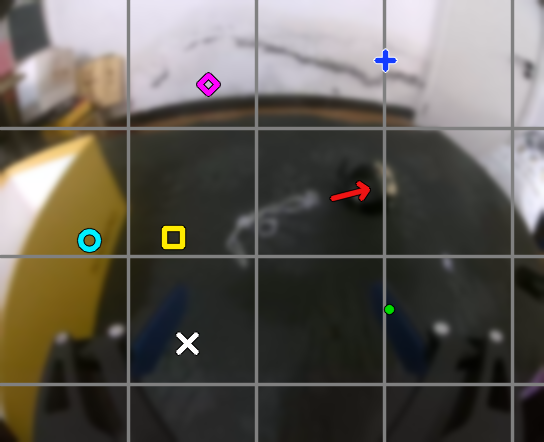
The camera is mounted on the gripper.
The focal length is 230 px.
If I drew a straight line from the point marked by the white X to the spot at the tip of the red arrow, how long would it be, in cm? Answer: Measured point to point, the point marked by the white X and the spot at the tip of the red arrow are 24.4 cm apart.
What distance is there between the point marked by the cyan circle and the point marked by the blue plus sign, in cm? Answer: In the real scene, the point marked by the cyan circle and the point marked by the blue plus sign are separated by 188.7 cm, point to point.
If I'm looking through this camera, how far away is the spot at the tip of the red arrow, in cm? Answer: In camera coordinates, the spot at the tip of the red arrow has a depth of 24.6 cm.
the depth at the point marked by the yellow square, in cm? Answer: Looking through the camera, the point marked by the yellow square is about 22.1 cm away.
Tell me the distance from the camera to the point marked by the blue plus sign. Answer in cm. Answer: In this image, the depth of the point marked by the blue plus sign is roughly 120.3 cm.
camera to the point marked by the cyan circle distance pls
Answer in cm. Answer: The range from the camera to the point marked by the cyan circle is 16.1 cm.
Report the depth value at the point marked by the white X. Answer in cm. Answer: From the viewpoint of this photo, the point marked by the white X is 15.5 cm away.
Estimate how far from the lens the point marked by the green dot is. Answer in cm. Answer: Measured from the camera, the point marked by the green dot is 8.7 cm away.
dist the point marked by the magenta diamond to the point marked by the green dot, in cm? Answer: The point marked by the magenta diamond and the point marked by the green dot sit about 157.8 cm from each other.
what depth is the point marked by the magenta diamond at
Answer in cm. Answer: Along the camera's viewing axis, the point marked by the magenta diamond is 125.9 cm out.
